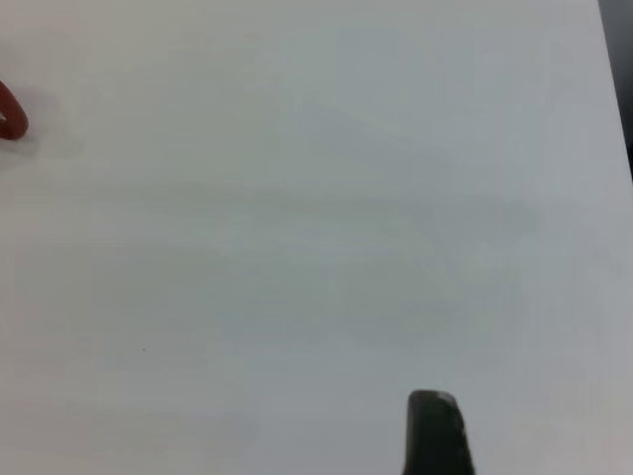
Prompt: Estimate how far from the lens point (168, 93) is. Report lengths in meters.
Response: 0.593 m

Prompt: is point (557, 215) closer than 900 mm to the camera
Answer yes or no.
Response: yes

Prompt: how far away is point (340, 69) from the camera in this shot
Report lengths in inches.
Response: 24.1 in

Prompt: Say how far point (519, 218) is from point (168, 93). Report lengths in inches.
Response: 11.6 in

